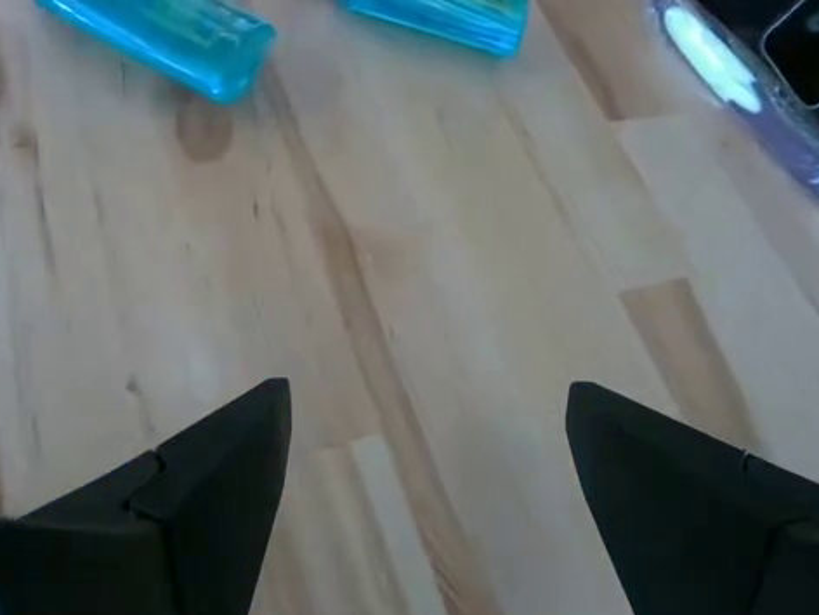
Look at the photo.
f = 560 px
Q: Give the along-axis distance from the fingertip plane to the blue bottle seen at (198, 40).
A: 90 millimeters
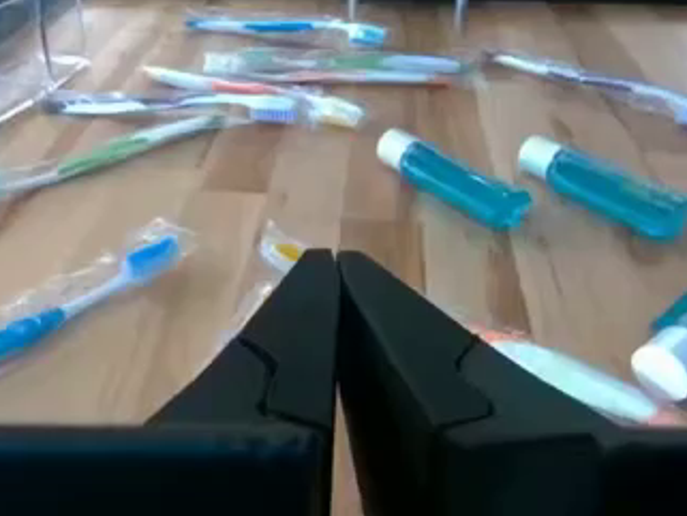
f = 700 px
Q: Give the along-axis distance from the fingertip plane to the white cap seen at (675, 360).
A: 123 millimeters
